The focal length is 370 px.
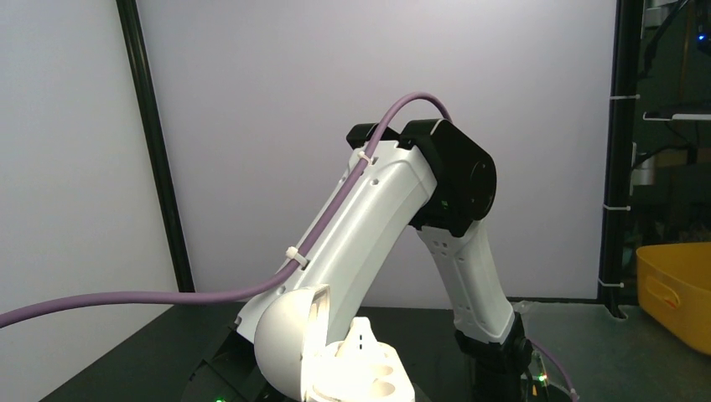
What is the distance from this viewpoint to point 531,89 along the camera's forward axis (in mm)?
705

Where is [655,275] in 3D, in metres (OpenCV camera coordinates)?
(0.535, 0.130, 0.651)

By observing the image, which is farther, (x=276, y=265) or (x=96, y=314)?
(x=276, y=265)

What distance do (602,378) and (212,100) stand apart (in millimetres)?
931

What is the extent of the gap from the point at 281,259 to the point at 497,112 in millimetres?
603

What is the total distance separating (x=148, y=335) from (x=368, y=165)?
2.539 ft

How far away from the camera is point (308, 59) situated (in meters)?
0.79

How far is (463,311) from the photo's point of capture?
42.8 cm

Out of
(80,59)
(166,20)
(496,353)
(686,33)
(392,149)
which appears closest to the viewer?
(392,149)

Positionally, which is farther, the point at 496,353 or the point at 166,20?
the point at 166,20

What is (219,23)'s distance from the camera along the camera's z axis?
0.81m

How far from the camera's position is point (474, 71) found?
0.72 meters

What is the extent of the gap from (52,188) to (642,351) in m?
1.08

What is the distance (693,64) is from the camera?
0.60 metres

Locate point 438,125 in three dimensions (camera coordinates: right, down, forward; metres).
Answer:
(0.059, -0.058, 0.270)

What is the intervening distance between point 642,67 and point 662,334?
0.47m

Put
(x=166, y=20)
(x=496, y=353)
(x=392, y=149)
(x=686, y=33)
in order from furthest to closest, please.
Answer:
(x=166, y=20) → (x=686, y=33) → (x=496, y=353) → (x=392, y=149)

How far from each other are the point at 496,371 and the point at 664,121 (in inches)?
20.00

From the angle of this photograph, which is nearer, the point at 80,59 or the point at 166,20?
the point at 80,59

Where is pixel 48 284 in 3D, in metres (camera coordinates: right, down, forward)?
(-0.572, 0.148, 0.665)

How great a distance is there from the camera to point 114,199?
2.625 feet

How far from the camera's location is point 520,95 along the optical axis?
71.3 cm

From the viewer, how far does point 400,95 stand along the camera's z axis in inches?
30.05
